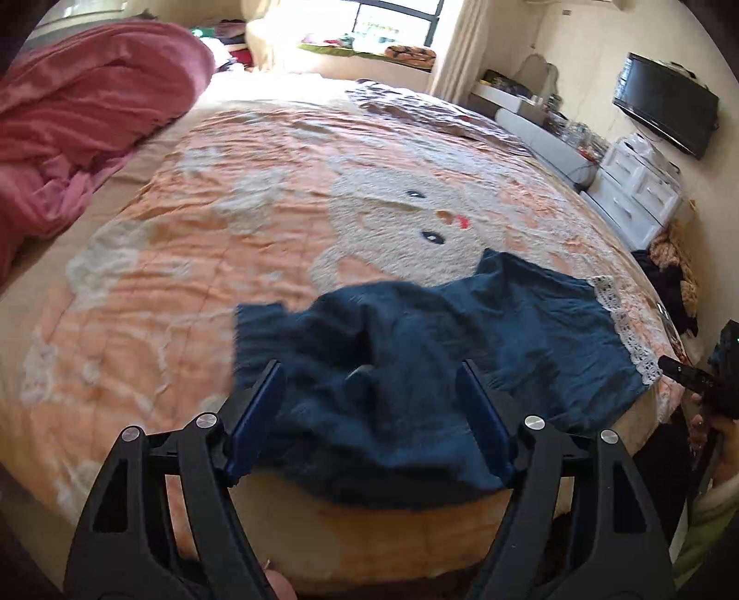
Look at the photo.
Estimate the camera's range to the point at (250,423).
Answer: 7.5 cm
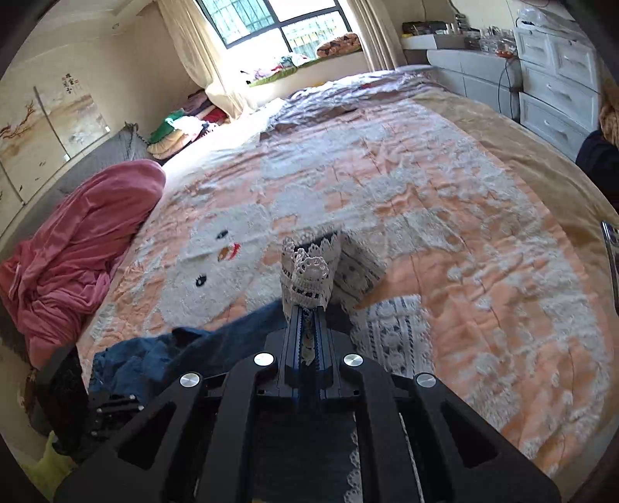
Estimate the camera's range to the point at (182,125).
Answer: 173.7 cm
